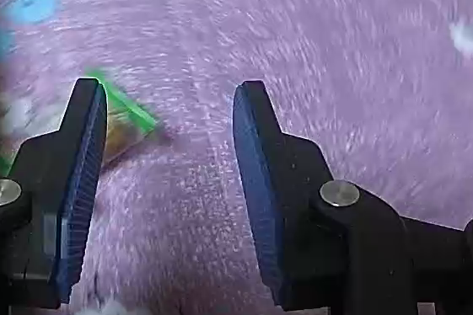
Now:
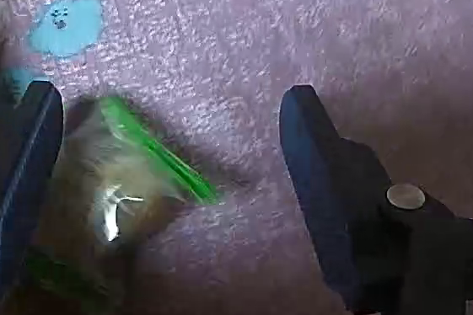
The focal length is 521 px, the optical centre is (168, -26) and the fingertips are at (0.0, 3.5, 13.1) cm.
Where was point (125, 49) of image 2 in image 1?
[69, 25]
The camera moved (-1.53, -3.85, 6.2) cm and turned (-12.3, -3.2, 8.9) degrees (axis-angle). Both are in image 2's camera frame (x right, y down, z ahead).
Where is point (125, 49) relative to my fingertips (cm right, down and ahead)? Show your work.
Match in image 1: (69, 25)
Lens distortion: small
With the camera's turn undone = (69, 25) rotated by (12.3, 3.2, -8.9) degrees = (99, -74)
Disparity in y = -74 − 49 = -123 px
Pixels from centre = -74 − (-26) = -48 px
Depth = (focal length × move down − pixels from centre × move ahead) ÷ disparity = (521 × (-3.85) − (-48) × 6.2) ÷ (-123) = (-2005.85 − (-297.6)) ÷ (-123) = -1708.25 ÷ (-123) = 13.9 cm
Right of the camera = (x − centre x) × depth ÷ focal length = (125 − 168) × 13.9 ÷ 521 = -1.1 cm
Down from the camera = (y − centre y) × depth ÷ focal length = (49 − (-26)) × 13.9 ÷ 521 = 2.0 cm
Offset = (right, down, depth) − fingertips = (-1.1, 2.0, 13.9) − (0.0, 3.5, 13.1) = (-1.1, -1.5, 0.8) cm
Is that point where the fingertips would close? maybe
